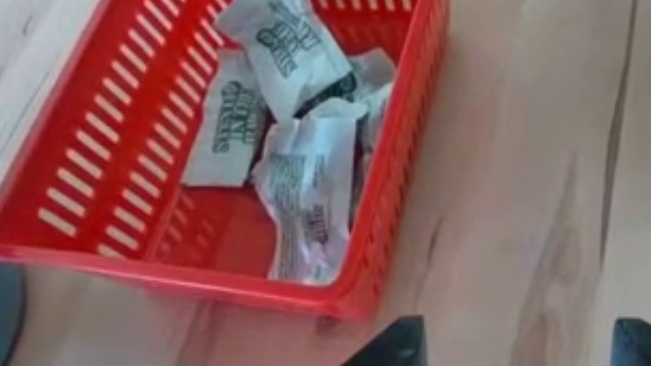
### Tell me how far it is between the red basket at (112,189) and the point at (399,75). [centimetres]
10.8 cm

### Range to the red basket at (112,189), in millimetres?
248 mm

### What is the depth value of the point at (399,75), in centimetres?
19.8 cm

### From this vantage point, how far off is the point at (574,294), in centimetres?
20.4 cm

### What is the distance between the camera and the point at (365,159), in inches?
8.9 in

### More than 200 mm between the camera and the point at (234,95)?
yes

